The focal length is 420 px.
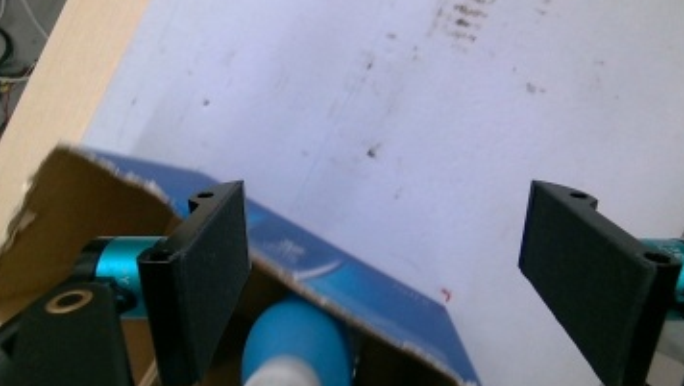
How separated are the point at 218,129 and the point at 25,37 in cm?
112.8

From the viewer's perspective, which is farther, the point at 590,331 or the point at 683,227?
the point at 683,227

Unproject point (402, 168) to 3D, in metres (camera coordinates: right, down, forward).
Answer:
(0.052, -0.021, 0.358)

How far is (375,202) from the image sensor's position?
0.359 meters

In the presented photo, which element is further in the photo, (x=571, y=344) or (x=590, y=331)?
(x=571, y=344)

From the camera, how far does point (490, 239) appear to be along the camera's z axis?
349 millimetres

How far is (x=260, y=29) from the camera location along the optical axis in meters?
0.374

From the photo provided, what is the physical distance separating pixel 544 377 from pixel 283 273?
0.273m

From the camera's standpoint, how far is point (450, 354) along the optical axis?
21.6 centimetres

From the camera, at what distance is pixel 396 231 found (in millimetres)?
357

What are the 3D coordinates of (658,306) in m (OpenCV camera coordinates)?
(0.053, 0.019, 0.067)

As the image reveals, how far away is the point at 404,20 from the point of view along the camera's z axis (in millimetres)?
360

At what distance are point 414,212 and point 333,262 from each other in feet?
0.331

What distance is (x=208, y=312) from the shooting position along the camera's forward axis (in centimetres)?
8.0

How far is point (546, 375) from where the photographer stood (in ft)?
1.127

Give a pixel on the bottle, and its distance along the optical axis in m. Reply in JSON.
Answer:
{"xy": [293, 363], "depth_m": 0.170}

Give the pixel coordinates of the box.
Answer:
(356, 287)

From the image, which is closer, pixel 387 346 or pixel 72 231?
pixel 72 231

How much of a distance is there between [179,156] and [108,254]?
0.320 metres
